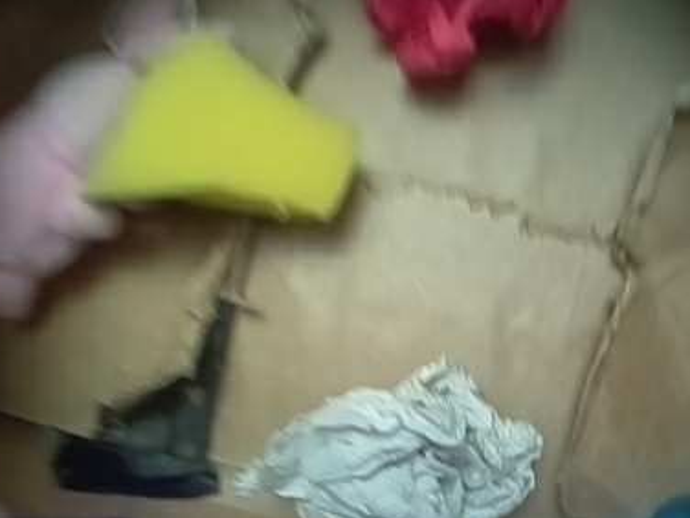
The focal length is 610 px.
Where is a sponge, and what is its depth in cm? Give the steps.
Location: (210, 133)
Edge pixels: (121, 114), (357, 137)
Span in pixels = √((357 − 121)² + (137 − 114)²) = 237 px
Real span ≈ 5.4 cm
Depth = focal length × real span ÷ span in pixels = 610 × 5.4 ÷ 237 = 13.9 cm
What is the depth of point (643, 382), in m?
0.17
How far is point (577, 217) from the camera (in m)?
0.17
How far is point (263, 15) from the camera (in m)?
0.17
